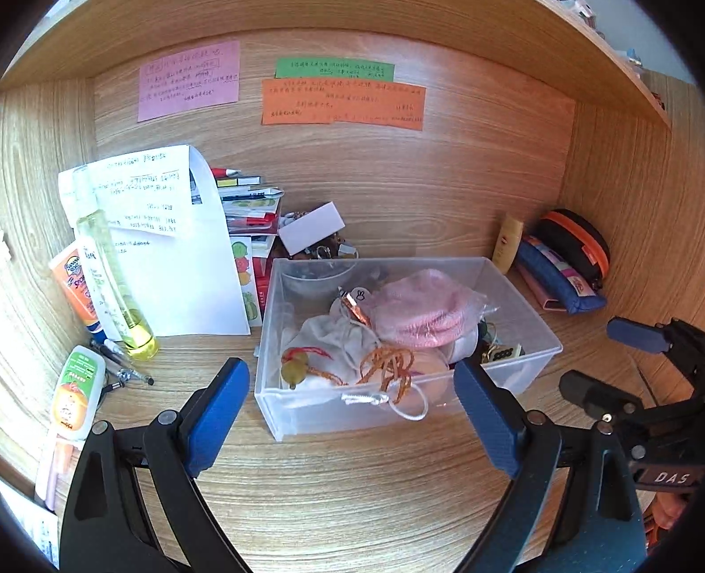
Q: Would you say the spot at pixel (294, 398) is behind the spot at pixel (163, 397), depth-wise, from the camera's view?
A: No.
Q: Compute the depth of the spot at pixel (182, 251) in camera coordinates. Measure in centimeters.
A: Approximately 22 centimetres.
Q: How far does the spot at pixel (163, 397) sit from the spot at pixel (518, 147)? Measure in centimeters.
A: Approximately 59 centimetres.
